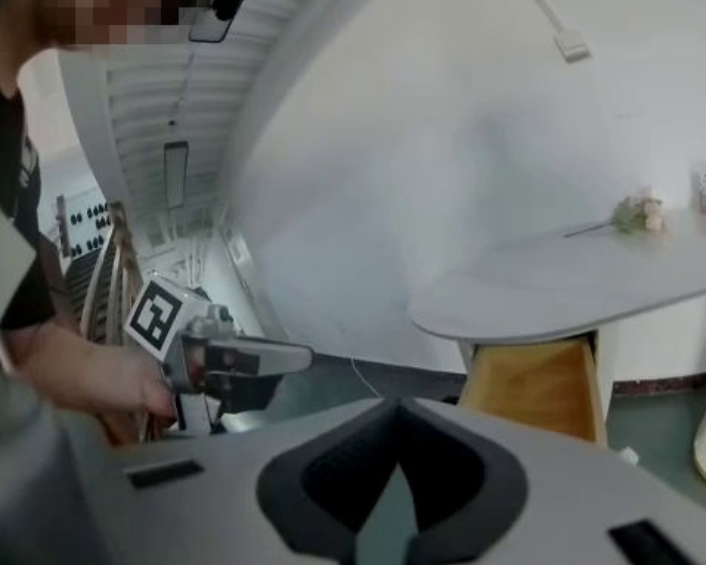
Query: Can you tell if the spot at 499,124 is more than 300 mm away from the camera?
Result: Yes
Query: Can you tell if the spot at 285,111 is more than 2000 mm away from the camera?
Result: No
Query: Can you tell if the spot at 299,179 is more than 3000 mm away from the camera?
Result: No
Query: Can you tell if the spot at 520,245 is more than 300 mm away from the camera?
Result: Yes
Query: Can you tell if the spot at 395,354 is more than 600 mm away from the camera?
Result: Yes
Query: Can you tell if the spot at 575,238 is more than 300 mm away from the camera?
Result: Yes
